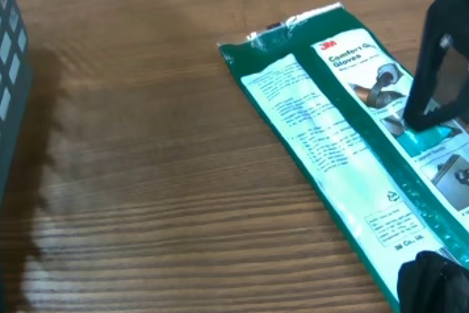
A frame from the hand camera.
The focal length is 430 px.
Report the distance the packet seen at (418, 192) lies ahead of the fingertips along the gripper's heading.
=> 0.172 m
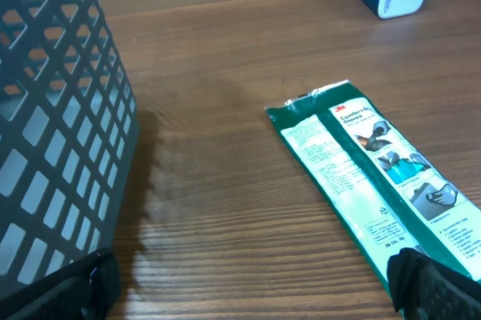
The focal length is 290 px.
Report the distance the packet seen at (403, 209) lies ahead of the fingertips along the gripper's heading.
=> 0.171 m
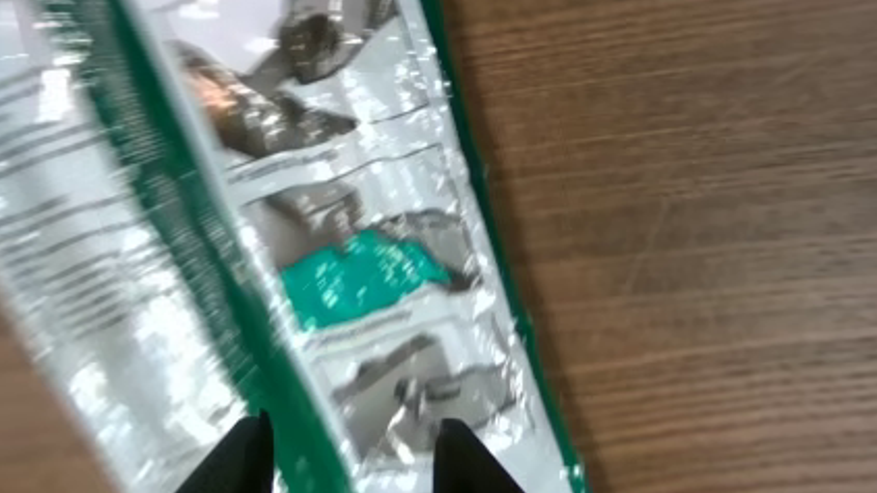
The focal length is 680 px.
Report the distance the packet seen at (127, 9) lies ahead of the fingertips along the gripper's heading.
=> 0.077 m
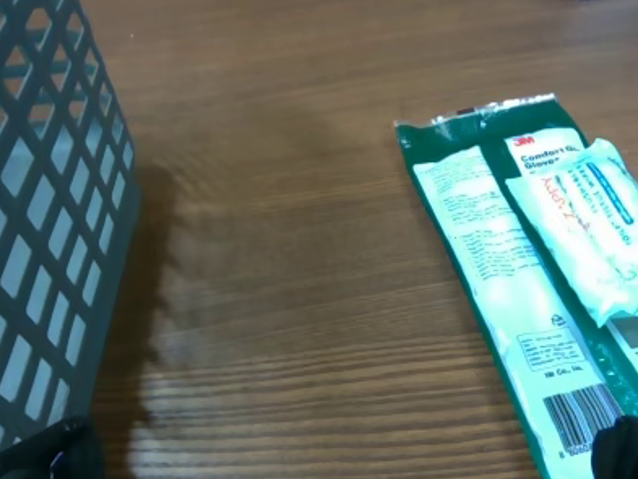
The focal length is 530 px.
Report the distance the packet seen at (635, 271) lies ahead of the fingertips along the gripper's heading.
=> 0.189 m
